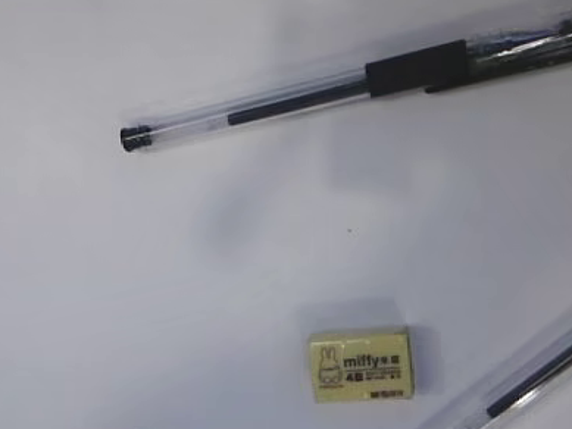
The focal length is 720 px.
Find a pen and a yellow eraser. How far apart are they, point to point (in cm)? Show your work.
Pen: pixel (508, 53), depth ≈ 20.8 cm
Yellow eraser: pixel (360, 366), depth ≈ 22.9 cm
Difference in the image plane ≈ 10.0 cm
Depth difference = 22.9 - 20.8 = 2.1 cm
Total distance = sqrt(difference in the image plane^2 + depth difference^2) = sqrt(10.0^2 + 2.1^2) = 10.2 cm
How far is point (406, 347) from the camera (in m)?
0.23
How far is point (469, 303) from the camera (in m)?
0.23
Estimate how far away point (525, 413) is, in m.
0.23
